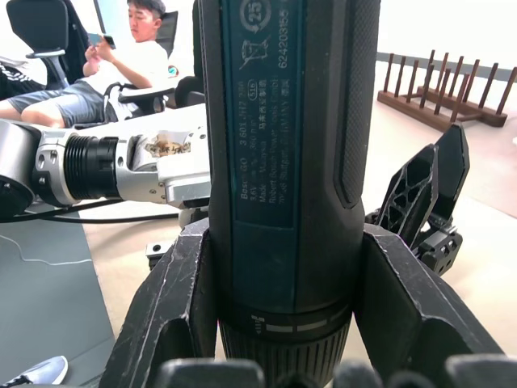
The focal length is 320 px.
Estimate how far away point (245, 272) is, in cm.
7.3
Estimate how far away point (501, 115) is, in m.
0.512
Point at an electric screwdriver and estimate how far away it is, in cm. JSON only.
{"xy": [289, 64], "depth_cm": 5.8}
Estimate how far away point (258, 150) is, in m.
0.063
